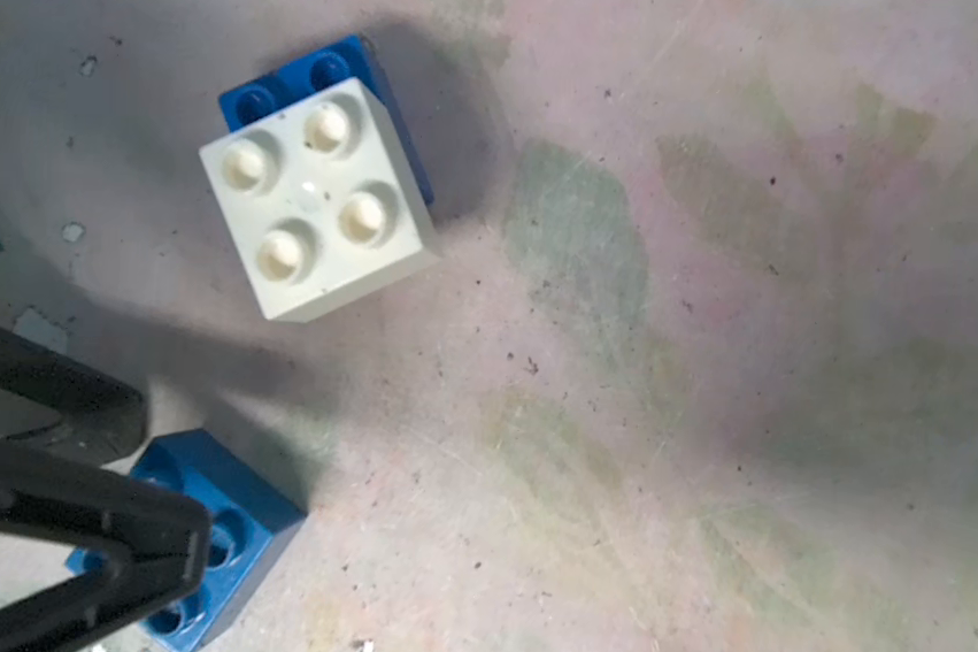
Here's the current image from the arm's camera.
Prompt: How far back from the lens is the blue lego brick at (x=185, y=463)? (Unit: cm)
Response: 16.2 cm

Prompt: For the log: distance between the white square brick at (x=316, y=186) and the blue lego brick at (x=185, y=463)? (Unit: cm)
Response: 6.4 cm

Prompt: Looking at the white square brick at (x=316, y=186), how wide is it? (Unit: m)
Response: 0.034 m

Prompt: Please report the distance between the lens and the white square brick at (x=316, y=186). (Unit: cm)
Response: 14.3 cm

